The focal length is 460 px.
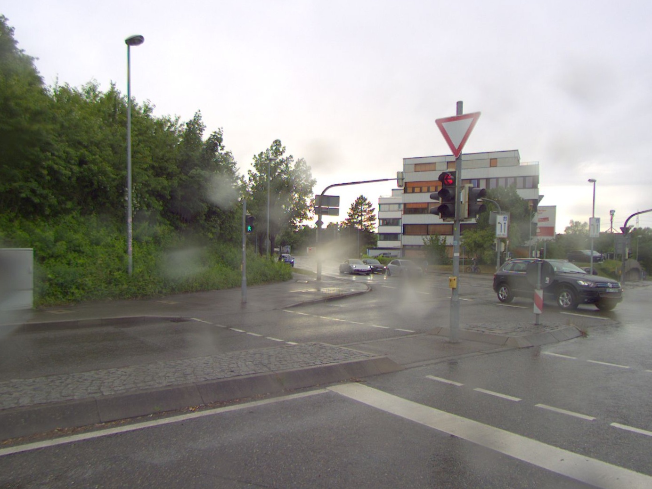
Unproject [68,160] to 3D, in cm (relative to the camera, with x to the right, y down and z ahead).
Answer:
(-911, -285, 1571)

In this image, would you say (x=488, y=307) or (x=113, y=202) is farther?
(x=113, y=202)

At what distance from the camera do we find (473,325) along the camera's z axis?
31.8 ft

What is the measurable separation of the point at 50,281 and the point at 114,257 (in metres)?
2.56

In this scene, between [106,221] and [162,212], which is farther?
[162,212]

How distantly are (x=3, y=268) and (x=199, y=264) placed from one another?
7820mm

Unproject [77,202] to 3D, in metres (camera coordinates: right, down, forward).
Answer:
(-8.96, -1.45, 16.02)

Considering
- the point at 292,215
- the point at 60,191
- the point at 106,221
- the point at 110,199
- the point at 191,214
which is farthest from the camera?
the point at 292,215

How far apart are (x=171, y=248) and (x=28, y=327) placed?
10017 millimetres

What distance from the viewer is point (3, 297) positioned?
10.4 meters

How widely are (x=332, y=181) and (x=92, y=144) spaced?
1592 cm

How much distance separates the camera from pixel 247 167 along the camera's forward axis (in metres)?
57.9

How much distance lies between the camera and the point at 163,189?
2054 cm

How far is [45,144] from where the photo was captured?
1416 cm

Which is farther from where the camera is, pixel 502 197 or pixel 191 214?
pixel 502 197

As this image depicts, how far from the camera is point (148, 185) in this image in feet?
64.5

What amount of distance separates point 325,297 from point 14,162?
432 inches

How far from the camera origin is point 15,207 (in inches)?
589

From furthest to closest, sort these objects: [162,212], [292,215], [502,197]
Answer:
[502,197] > [292,215] > [162,212]

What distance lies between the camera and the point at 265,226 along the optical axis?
47243 millimetres

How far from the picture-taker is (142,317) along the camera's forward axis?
10.5m

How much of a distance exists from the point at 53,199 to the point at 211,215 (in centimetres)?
1082

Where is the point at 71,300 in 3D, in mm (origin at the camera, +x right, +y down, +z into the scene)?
(-6925, 1468, 11974)
